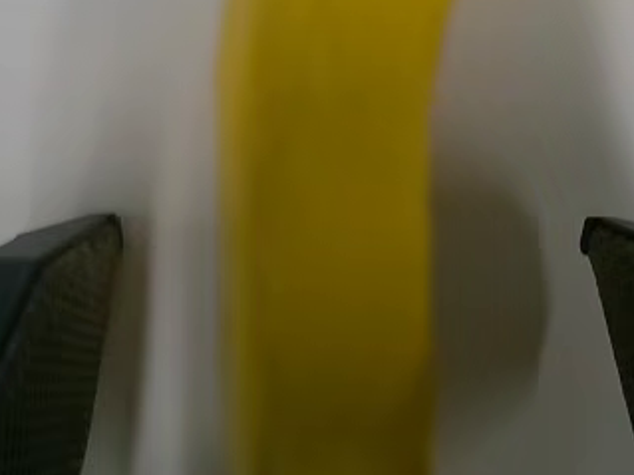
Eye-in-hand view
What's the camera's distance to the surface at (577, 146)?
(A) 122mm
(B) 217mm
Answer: (A) 122mm
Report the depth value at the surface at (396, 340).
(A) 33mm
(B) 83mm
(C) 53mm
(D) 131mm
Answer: (B) 83mm
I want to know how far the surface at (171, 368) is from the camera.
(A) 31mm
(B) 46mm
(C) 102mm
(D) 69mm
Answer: (C) 102mm
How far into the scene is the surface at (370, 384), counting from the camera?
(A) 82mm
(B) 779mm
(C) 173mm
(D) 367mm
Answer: (A) 82mm
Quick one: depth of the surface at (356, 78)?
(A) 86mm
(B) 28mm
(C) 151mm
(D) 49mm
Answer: (A) 86mm
